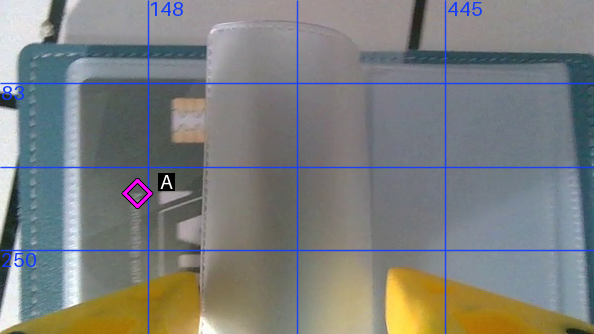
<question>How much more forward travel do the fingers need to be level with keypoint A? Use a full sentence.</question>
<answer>Counting only the direction the gripper points, keypoint A is ahead of the jaw tips by 0.014 m.</answer>
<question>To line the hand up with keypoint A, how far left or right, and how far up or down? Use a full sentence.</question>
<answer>Along its own axes, the gripper should go toward keypoint A by 0.038 m left and 0.018 m up.</answer>
